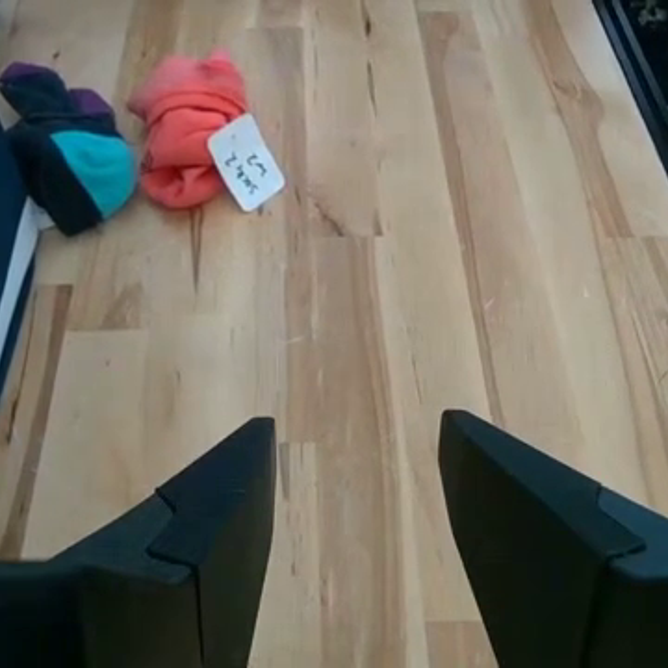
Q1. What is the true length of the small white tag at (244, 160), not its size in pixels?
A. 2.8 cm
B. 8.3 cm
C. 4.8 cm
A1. C

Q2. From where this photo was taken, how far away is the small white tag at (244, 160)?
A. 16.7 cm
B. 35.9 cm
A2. B

